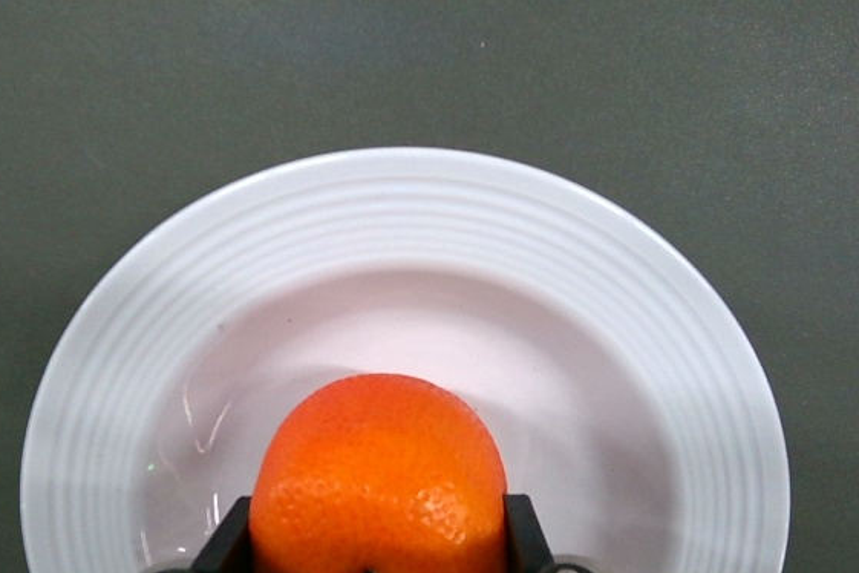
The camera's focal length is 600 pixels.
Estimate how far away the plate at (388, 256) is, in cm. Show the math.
Actual span ≈ 20.1 cm
Edge pixels: (44, 373), (770, 390)
Span in the image = √((770 - 44)² + (390 - 373)²) = 726 px
Depth = focal length × actual span / span in the image = 600 × 20.1 / 726 = 16.6 cm
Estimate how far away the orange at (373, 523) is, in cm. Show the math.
Actual span ≈ 5.8 cm
Edge pixels: (250, 523), (506, 523)
Span in the image = 506 - 250 = 256 px
Depth = focal length × actual span / span in the image = 600 × 5.8 / 256 = 13.6 cm
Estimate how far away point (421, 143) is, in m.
0.180
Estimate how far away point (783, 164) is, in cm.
18.0
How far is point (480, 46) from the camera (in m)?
0.174
